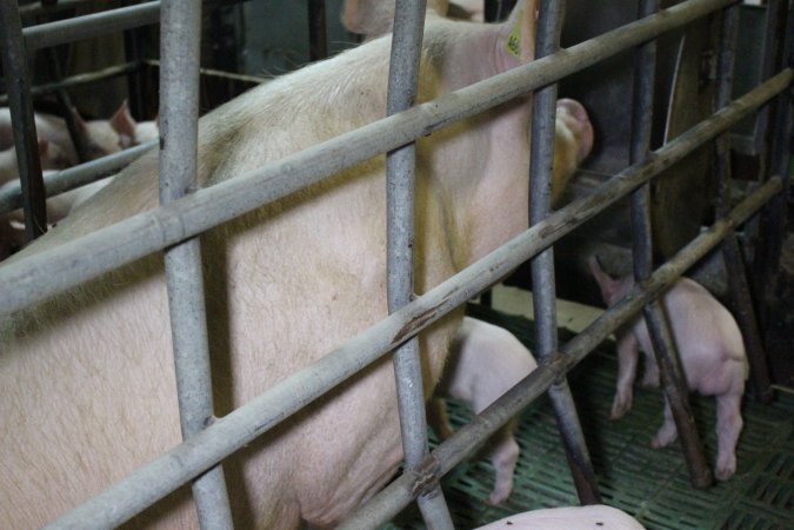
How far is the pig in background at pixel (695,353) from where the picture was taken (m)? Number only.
2.27
